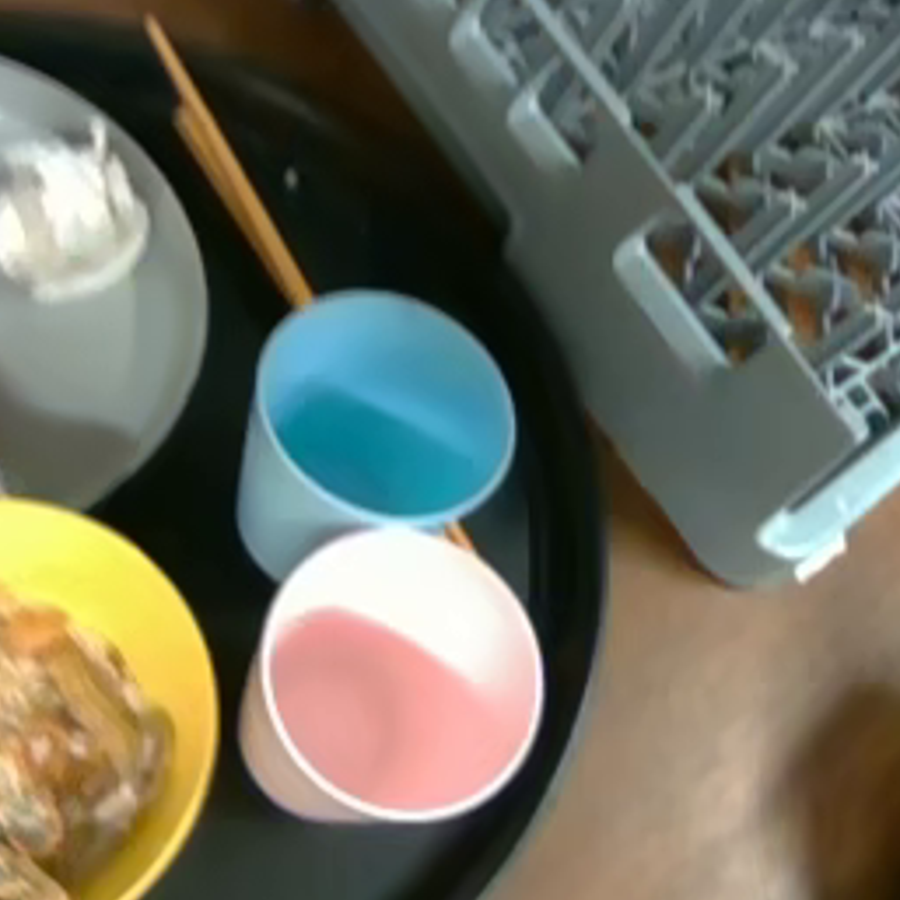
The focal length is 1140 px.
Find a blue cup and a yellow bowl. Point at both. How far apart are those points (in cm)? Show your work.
Blue cup: at (383, 400), depth ≈ 36.9 cm
Yellow bowl: at (26, 544), depth ≈ 32.1 cm
Gap in the image plane ≈ 10.4 cm
Depth gap = 36.9 − 32.1 = 4.8 cm
Distance = √(gap in the image plane² + depth gap²) = √(10.4² + 4.8²) = 11.5 cm
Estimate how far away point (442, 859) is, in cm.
36.5
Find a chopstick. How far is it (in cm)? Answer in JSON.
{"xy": [197, 124], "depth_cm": 43.0}
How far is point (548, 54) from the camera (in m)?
0.431
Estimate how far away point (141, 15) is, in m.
0.463
